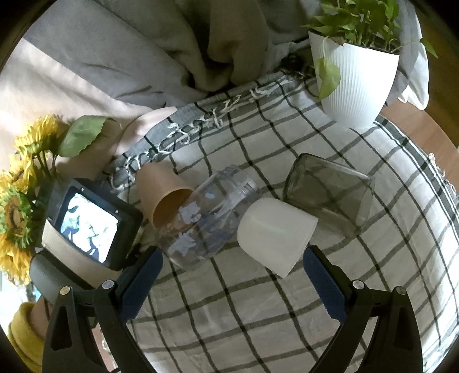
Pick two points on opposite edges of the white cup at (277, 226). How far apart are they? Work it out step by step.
Actual size ~ 6.2 cm
Edges: (256, 260), (291, 205)
Apparent size = sqrt((291 - 256)**2 + (260 - 205)**2) = 65 px
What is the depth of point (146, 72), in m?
0.205
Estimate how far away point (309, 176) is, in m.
0.169
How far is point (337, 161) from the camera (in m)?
0.219
